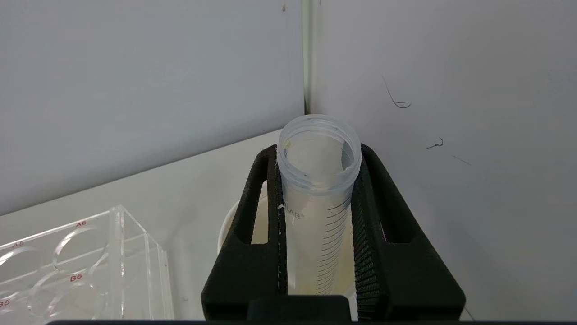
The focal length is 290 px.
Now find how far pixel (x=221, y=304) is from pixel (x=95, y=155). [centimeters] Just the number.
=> 28
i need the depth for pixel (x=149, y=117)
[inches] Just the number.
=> 11
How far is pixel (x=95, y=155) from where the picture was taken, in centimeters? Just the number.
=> 29
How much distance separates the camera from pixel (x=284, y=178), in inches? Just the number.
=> 4
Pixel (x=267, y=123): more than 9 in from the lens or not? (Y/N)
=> Y
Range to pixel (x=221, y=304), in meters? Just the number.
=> 0.07
